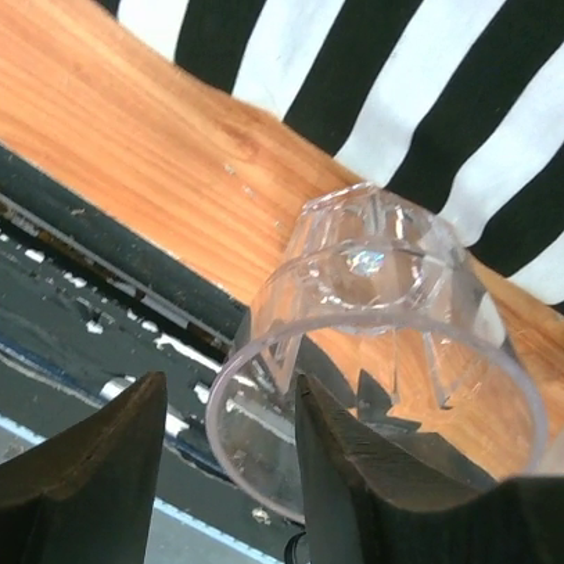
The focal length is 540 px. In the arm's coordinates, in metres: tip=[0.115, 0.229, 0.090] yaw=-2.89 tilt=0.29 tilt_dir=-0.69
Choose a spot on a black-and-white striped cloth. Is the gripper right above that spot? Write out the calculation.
Black-and-white striped cloth: pixel (531, 114)
Where the gripper would land: (229, 388)
Offset right in the image ≈ 0.077 m
Offset up in the image ≈ 0.060 m
Image right, in the arm's axes = (cos(yaw), sin(yaw)) = (cos(-2.89), sin(-2.89)) = (-0.969, -0.249)
Image up, in the arm's axes = (-sin(yaw), cos(yaw)) = (0.249, -0.969)
Move = offset right * image right + offset up * image up = 0.077 * (-0.969, -0.249) + 0.060 * (0.249, -0.969) = (-0.060, -0.077) m
New position = tip + move = (0.115, 0.229) + (-0.060, -0.077) = (0.055, 0.152) m
Distance to move = sqrt((-0.060)^2 + (-0.077)^2) = 0.098 m
Lined up (within 0.02 m)? 0.098 >= 0.02, so no
